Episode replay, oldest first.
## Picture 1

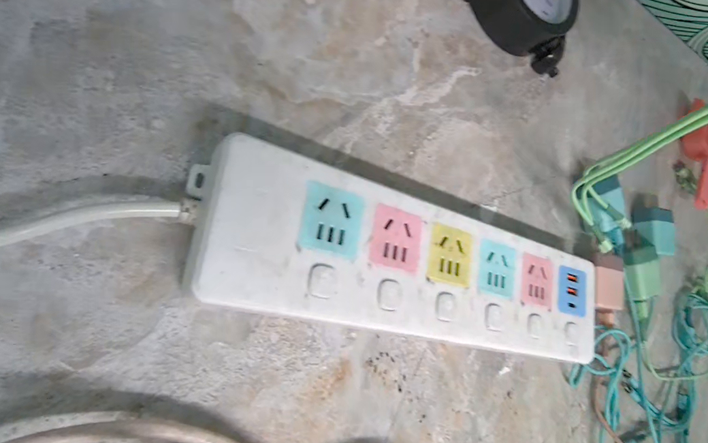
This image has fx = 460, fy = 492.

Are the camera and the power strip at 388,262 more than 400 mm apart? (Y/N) N.
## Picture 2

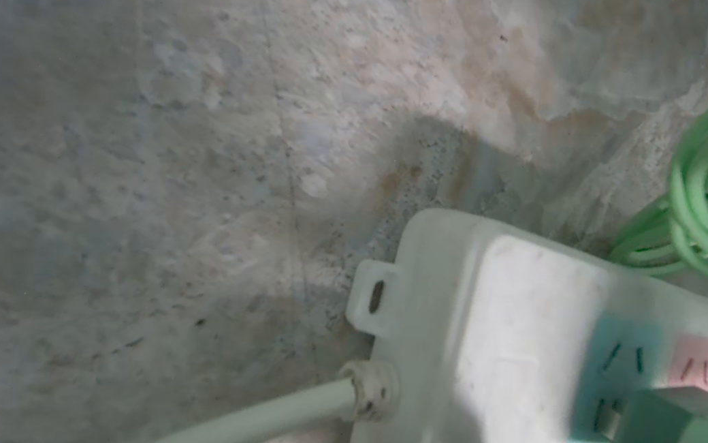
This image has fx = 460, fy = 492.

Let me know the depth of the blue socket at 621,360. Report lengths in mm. ~110 mm.
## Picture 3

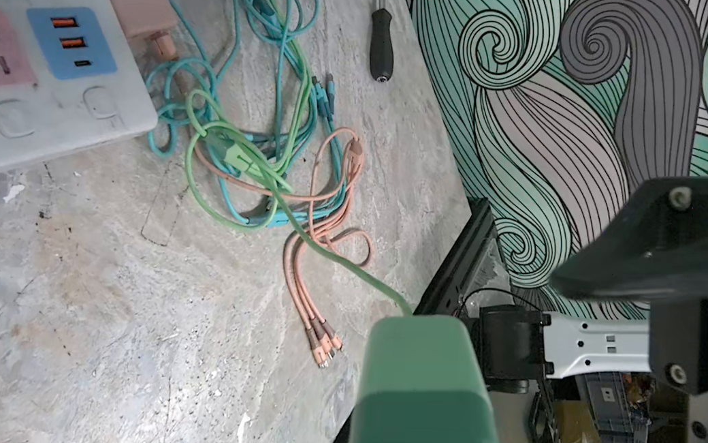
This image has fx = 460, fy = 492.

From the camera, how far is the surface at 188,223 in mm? ~342 mm.
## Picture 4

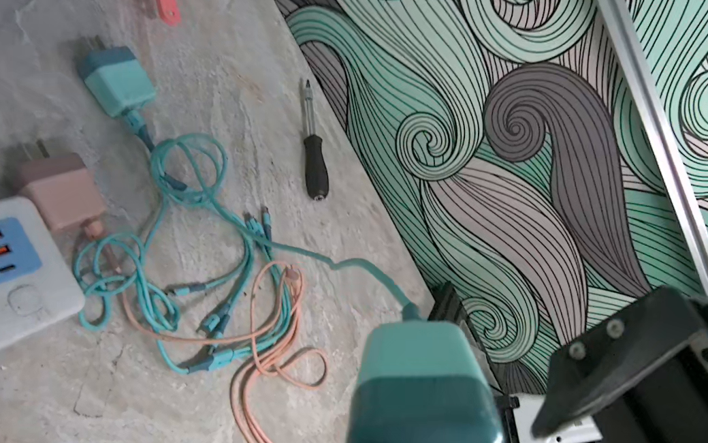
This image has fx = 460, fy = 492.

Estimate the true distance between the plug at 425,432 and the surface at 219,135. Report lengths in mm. ~480 mm.
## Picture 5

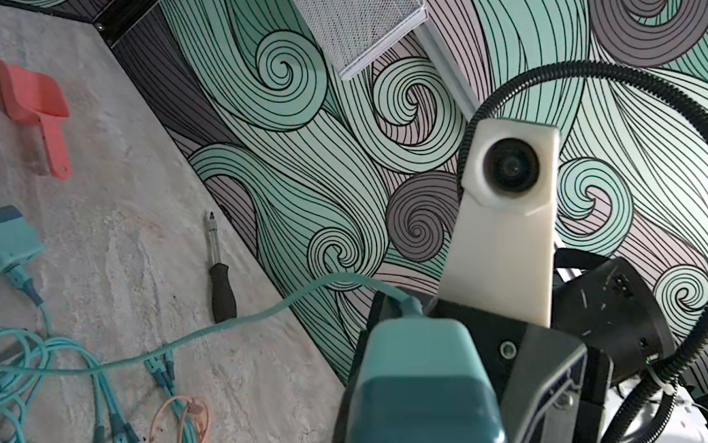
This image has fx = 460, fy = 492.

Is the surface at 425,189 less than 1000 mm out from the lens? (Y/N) Y.
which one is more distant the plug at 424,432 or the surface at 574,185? The surface at 574,185.
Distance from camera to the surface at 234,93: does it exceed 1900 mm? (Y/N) N.
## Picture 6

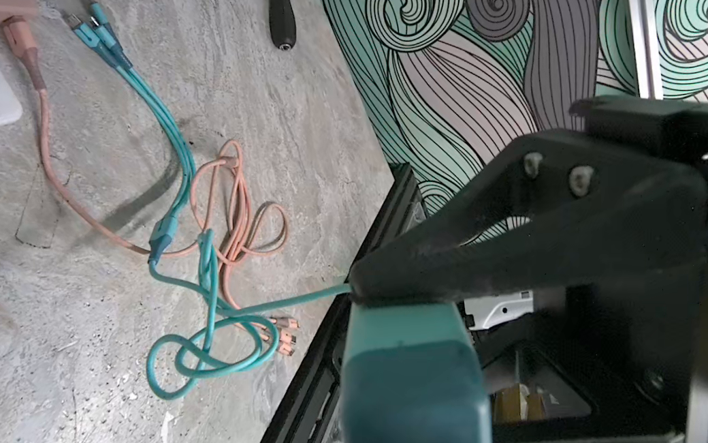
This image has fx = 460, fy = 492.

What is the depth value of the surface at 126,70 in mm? ~364 mm.
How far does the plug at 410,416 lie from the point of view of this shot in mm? ~77 mm.
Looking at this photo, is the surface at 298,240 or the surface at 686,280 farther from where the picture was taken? The surface at 298,240.
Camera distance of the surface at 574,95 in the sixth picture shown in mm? ~664 mm.
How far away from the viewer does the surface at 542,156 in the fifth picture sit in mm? ~171 mm.
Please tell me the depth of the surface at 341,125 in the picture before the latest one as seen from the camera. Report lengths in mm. ~759 mm.
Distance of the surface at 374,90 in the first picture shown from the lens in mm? ~313 mm.
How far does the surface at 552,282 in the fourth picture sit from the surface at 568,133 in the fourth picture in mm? ~246 mm.
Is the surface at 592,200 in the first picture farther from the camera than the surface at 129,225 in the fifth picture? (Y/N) N.
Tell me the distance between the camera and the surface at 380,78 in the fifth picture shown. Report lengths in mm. ~724 mm.
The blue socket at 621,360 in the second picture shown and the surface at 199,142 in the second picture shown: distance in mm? ~110 mm.
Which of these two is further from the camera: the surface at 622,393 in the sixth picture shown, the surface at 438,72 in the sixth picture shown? The surface at 438,72 in the sixth picture shown.
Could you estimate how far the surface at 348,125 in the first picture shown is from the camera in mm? ~299 mm.
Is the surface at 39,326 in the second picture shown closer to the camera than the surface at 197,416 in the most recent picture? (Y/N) Y.
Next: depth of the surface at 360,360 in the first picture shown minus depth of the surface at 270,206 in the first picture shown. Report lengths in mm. ~45 mm.
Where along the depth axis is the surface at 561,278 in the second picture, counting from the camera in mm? ~96 mm.
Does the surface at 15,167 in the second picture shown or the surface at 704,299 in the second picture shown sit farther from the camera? The surface at 704,299 in the second picture shown.
